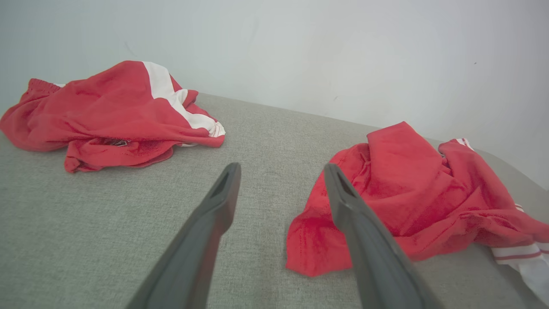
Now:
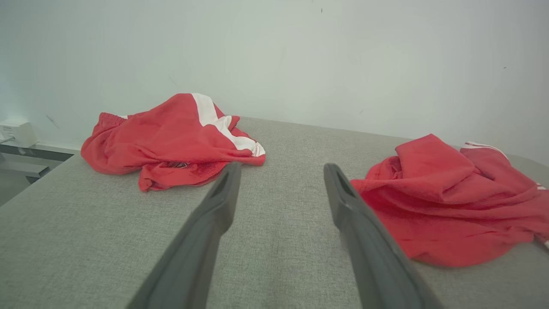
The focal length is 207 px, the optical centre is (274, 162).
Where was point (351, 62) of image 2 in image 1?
[327, 44]
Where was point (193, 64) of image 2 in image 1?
[154, 31]
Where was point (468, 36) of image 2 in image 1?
[443, 28]
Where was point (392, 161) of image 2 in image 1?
[361, 148]
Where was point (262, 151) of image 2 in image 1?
[222, 131]
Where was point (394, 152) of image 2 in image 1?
[365, 140]
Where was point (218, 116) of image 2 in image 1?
[175, 90]
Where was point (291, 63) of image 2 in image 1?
[263, 39]
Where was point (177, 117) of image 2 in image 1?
[123, 88]
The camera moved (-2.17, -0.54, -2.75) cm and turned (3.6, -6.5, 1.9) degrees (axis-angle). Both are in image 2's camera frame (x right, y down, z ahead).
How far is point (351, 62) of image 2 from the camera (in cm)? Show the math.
In image 1: (327, 44)
Lens distortion: small
With the camera's turn undone = (327, 44) rotated by (-3.6, 6.5, -1.9) degrees = (347, 55)
Shift in y = 55 - 62 = -7 px, too small to triangulate
Depth by eye ≈ 56.8 cm
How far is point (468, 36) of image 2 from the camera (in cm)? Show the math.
In image 1: (443, 28)
Lens distortion: too large to triangulate
Depth by eye ≈ 52.3 cm
